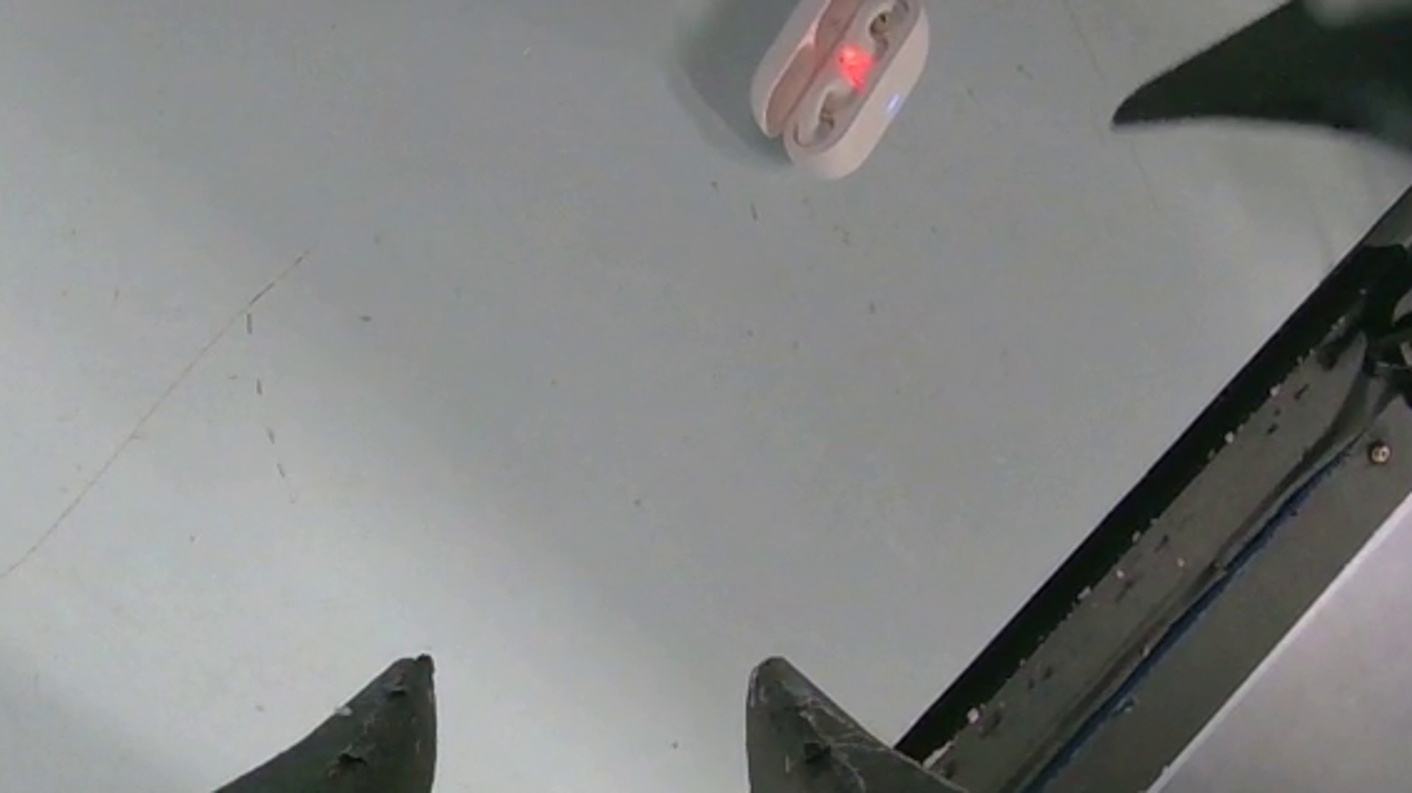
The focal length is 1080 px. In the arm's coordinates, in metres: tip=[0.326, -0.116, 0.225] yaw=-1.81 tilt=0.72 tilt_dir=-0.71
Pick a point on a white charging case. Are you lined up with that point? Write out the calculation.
White charging case: at (844, 63)
Spot straight below the gripper: (348, 454)
Gap right in the picture ≈ 0.166 m
Gap up in the picture ≈ 0.124 m
Picture right, in the arm's axes = (cos(yaw), sin(yaw)) = (cos(-1.81), sin(-1.81)) = (-0.237, -0.972)
Picture up, in the arm's axes = (-sin(yaw), cos(yaw)) = (0.972, -0.237)
Move = gap right × picture right + gap up × picture up = 0.166 × (-0.237, -0.972) + 0.124 × (0.972, -0.237) = (0.081, -0.191) m
Target = tip + move = (0.326, -0.116) + (0.081, -0.191) = (0.407, -0.307) m
Distance to move = √(0.081² + (-0.191)²) = 0.207 m
Lined up (within 0.02 m)? 0.207 ≥ 0.02, so no
